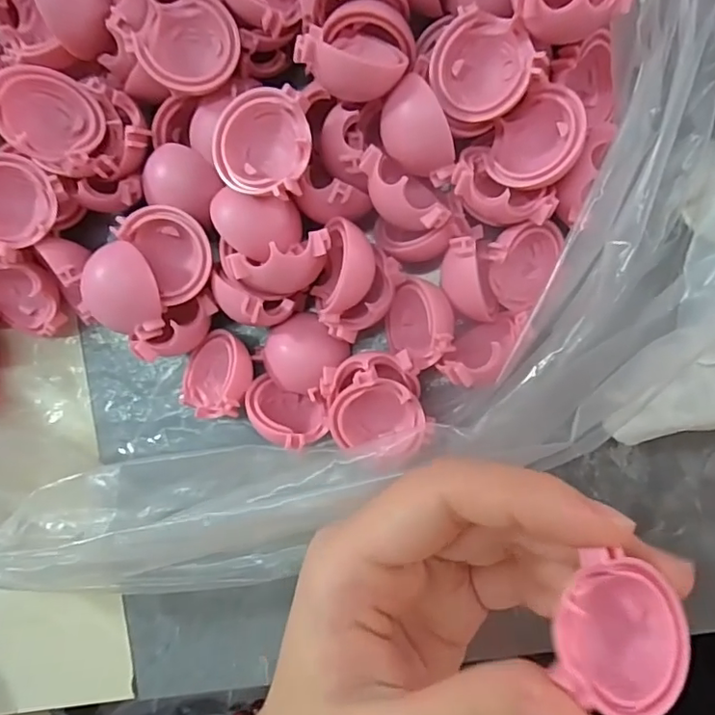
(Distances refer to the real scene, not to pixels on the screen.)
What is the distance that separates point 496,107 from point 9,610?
239mm

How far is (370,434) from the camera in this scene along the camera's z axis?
7.23 inches

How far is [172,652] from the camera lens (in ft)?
0.669

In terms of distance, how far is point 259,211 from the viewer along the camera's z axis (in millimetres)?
174

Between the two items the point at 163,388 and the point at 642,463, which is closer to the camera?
the point at 642,463

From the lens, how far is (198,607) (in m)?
0.204

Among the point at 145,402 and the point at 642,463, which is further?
the point at 145,402

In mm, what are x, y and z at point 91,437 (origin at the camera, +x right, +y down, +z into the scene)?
(-97, 29, 206)

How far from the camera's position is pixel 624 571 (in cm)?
11.4

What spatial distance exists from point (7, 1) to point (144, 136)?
0.210 feet

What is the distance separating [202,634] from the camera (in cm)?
20.4

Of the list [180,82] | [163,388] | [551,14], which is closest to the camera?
[551,14]

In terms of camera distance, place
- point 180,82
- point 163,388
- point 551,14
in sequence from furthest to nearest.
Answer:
point 163,388
point 180,82
point 551,14

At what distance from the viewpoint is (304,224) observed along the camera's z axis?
18.2cm

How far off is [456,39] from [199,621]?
0.693 ft

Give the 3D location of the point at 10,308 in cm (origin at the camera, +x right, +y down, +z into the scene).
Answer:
(-12.3, -1.7, 20.3)

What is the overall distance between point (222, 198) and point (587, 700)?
0.159 meters

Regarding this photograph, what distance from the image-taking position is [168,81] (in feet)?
0.546

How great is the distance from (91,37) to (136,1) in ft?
0.059

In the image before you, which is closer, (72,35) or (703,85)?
(703,85)

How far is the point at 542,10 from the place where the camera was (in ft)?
0.468

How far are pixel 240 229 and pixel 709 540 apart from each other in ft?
0.600

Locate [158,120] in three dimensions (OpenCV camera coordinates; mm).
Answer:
(-64, -76, 181)
